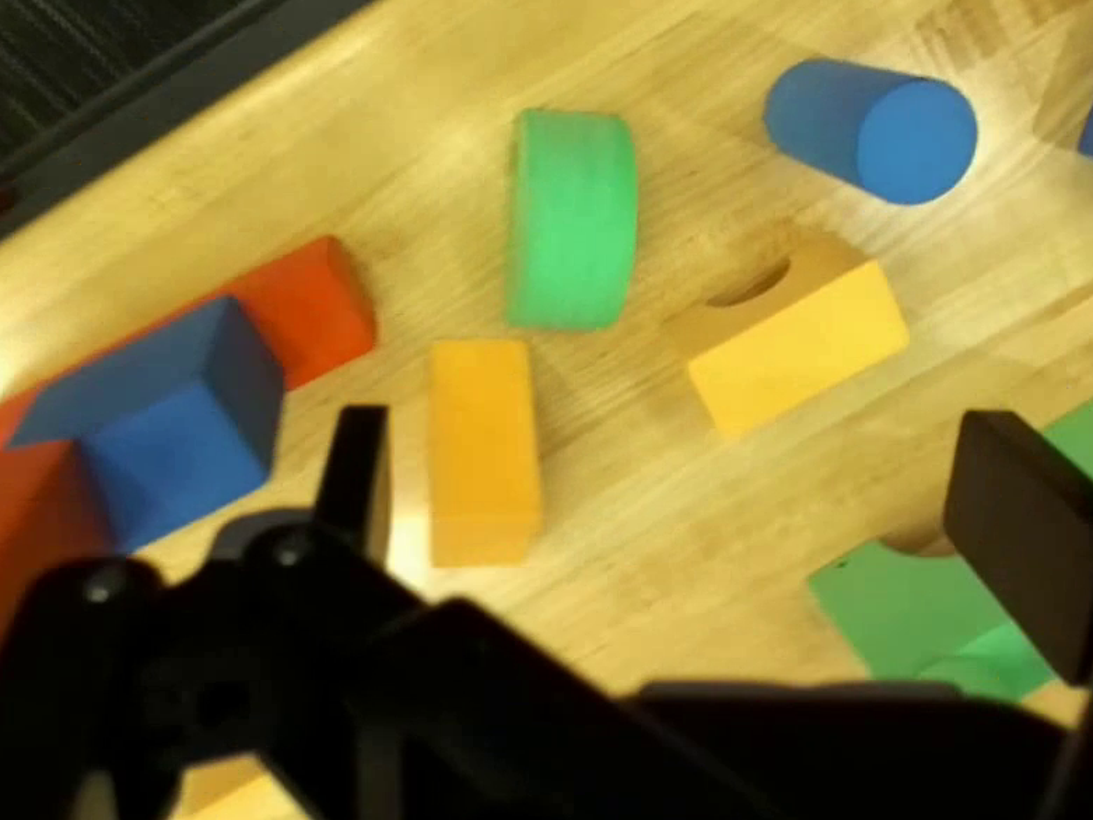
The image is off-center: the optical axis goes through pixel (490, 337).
(1) Using a camera-centered coordinate system with x right, y up, z backward, where is the green half-round, in centimeters?
Solution: (2.9, 3.7, -34.1)
(2) Express the location of the blue cylinder relative to the camera as a 3D vector in centimeters, with the axes being x right, y up, z backward.
Solution: (12.5, 5.7, -30.1)
(3) Give the position of the yellow arch in the camera frame (x right, y up, z backward), in centimeters.
Solution: (11.2, -0.6, -36.7)
